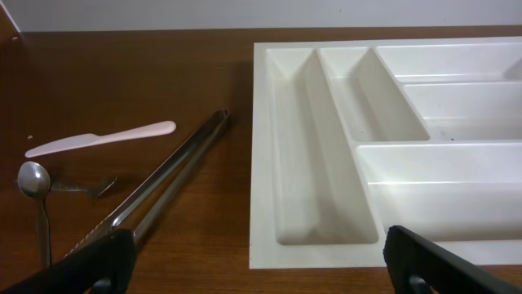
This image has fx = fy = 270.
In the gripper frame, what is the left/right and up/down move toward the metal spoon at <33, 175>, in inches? Go 9.1 inches to the left and 2.8 inches down.
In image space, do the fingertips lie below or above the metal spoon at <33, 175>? In the photo, the fingertips are below the metal spoon at <33, 175>.
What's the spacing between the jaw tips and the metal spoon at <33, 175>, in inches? About 11.3 inches straight-line.
